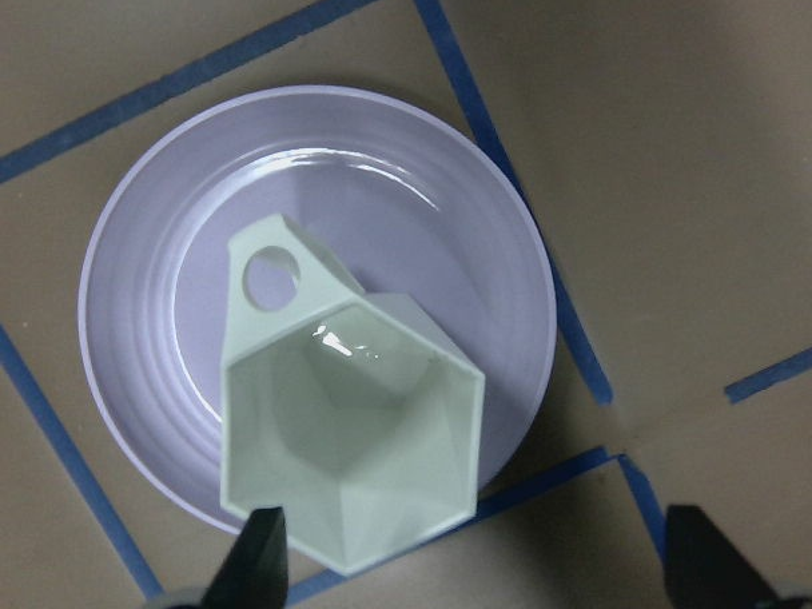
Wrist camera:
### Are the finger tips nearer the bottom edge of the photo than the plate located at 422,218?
yes

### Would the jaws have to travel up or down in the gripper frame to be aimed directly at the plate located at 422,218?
up

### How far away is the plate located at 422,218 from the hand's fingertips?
14.6 centimetres

